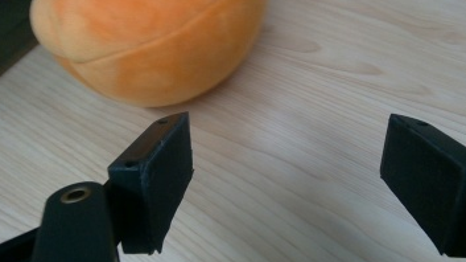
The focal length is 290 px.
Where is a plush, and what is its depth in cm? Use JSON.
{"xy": [147, 24], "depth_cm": 14.6}
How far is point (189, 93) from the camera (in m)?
0.182
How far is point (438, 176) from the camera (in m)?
0.072
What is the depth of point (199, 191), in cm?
17.8
